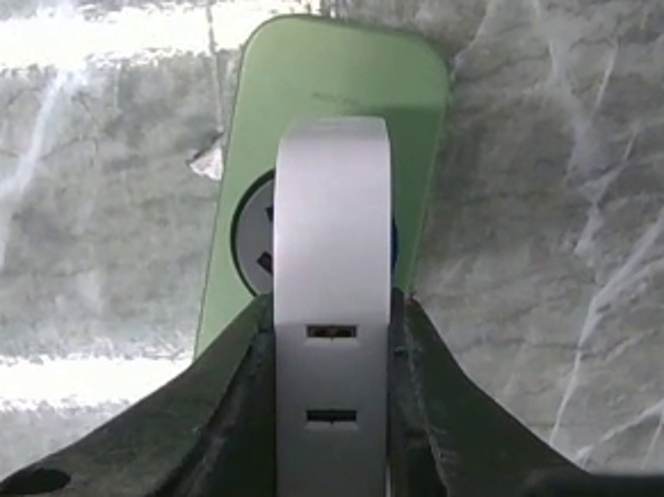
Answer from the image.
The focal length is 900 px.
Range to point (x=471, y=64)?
approx. 21.6 centimeters
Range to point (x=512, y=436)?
approx. 8.9 centimeters
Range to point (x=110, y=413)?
approx. 24.7 centimeters
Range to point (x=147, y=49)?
approx. 22.3 centimeters
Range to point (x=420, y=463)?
approx. 8.4 centimeters
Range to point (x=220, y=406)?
approx. 9.9 centimeters
